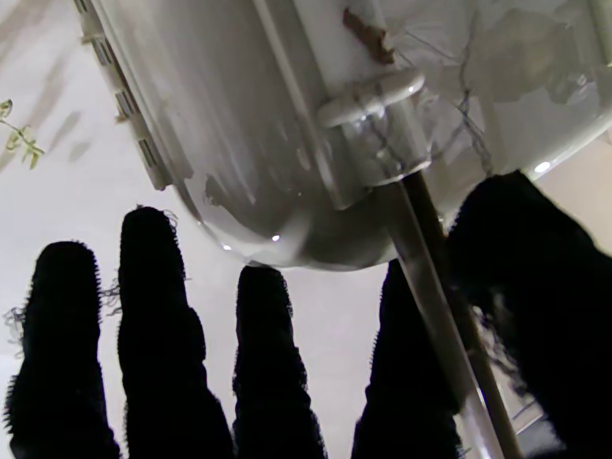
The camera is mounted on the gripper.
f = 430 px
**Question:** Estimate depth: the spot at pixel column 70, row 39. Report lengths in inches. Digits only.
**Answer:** 10.8

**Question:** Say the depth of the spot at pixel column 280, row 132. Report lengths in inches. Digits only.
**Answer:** 3.5

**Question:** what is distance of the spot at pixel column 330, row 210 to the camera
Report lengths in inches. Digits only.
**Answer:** 3.7

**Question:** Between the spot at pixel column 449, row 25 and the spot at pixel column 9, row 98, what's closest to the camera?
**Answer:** spot at pixel column 449, row 25

